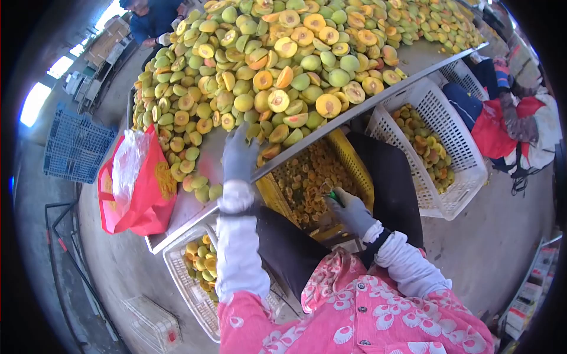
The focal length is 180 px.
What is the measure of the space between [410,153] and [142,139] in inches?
34.09

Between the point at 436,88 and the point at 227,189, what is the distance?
34.82 inches

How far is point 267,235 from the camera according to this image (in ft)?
1.610

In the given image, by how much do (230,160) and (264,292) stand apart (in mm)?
276

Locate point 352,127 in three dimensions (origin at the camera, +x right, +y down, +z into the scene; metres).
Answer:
(0.311, -0.292, 0.849)

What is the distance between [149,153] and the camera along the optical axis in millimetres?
386

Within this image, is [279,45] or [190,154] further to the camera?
[190,154]

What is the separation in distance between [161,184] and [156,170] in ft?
0.159

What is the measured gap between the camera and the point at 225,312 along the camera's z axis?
226 millimetres

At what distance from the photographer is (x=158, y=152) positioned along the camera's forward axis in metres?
0.468

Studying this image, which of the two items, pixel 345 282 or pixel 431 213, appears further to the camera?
pixel 431 213

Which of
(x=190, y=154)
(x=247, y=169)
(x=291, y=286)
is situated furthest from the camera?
(x=190, y=154)

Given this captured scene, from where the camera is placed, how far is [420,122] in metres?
0.721

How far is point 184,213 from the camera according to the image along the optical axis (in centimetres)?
54.8

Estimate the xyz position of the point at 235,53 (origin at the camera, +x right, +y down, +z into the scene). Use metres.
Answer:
(-0.165, -0.388, 0.415)

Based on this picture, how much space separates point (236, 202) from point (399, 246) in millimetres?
340

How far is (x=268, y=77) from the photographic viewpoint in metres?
0.446

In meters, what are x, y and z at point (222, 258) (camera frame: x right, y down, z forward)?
(-0.127, 0.135, 0.298)

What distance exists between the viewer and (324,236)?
605 mm

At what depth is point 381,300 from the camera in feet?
0.796

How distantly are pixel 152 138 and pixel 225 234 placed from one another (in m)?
0.377

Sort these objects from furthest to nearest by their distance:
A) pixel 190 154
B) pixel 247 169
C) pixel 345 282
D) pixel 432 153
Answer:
pixel 432 153 > pixel 190 154 > pixel 345 282 > pixel 247 169

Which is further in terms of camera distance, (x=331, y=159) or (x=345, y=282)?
(x=331, y=159)
